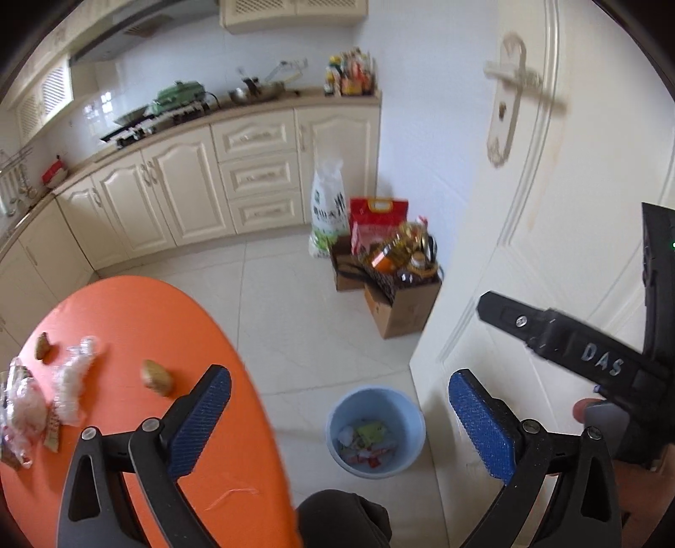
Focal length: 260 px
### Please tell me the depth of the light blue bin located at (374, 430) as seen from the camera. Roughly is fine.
73 centimeters

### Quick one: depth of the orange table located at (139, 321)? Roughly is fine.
24 centimeters

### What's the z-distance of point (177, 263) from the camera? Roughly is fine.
133 centimeters

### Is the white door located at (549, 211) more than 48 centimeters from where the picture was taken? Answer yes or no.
No

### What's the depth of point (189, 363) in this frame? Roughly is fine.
21 centimeters

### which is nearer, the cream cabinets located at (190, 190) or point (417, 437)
Point (417, 437)

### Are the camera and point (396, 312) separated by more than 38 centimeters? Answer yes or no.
Yes

